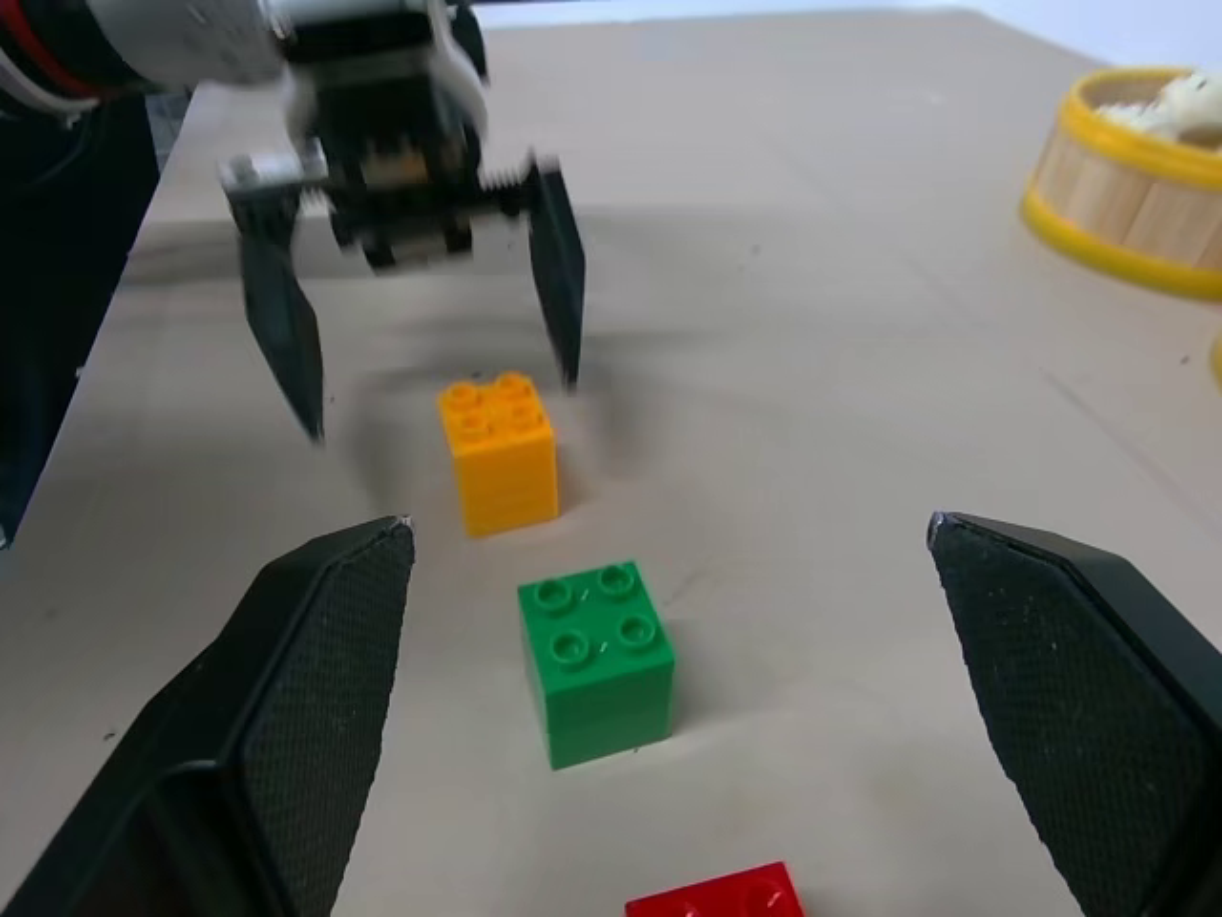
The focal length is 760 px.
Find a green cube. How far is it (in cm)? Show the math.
Pixel: (594, 661)
Endpoints: (582, 572), (622, 751)
Apparent size = √((622 − 582)² + (751 − 572)²) = 183 px
Physical size ≈ 4.4 cm
Depth = focal length × physical size ÷ apparent size = 760 × 4.4 ÷ 183 = 18.3 cm
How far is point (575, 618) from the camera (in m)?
0.175
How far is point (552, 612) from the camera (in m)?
0.174
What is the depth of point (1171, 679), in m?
0.061
